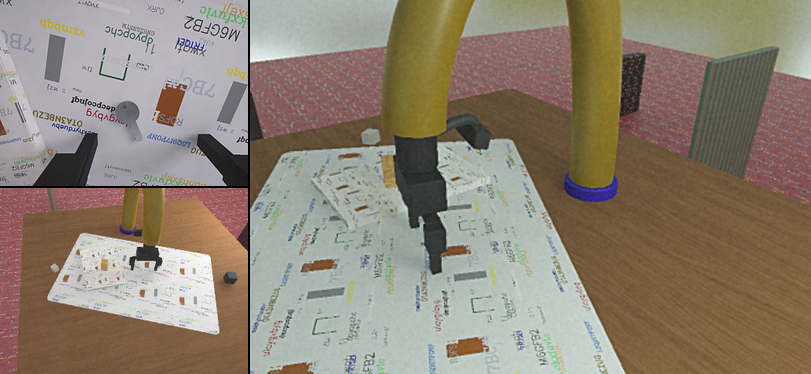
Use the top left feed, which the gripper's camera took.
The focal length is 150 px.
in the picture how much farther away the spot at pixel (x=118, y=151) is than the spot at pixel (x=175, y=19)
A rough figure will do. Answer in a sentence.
Subtracting the depth of the spot at pixel (x=175, y=19) from that of the spot at pixel (x=118, y=151) gives 0.03 meters.
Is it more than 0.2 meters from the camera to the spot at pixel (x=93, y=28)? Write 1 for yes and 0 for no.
0
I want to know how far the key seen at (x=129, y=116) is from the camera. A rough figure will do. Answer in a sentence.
Looking through the camera, the key seen at (x=129, y=116) is about 0.14 meters away.
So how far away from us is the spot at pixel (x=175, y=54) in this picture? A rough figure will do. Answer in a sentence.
From where the picture was taken, the spot at pixel (x=175, y=54) is about 0.13 meters away.
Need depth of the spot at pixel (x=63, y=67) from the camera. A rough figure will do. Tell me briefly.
The spot at pixel (x=63, y=67) sits 0.13 meters from the camera.
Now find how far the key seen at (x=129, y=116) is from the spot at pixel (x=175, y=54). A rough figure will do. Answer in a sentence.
The Euclidean distance from the spot at pixel (x=175, y=54) to the key seen at (x=129, y=116) measures 0.07 meters.
